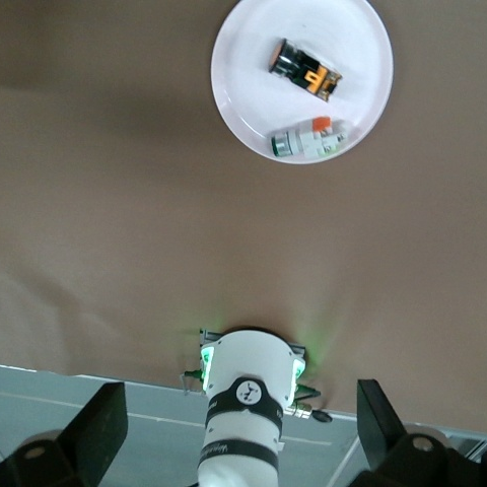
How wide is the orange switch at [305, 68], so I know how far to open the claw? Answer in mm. About 29 millimetres, judging by the image.
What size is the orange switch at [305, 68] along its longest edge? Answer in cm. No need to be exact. My estimate is 6 centimetres.
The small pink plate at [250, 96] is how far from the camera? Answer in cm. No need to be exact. 42 centimetres, roughly.
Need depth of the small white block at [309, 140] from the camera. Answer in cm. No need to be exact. The depth is 42 centimetres.
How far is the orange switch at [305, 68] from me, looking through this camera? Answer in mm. 371 millimetres or so.
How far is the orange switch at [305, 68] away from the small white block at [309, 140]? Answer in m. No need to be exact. 0.08 metres or so.
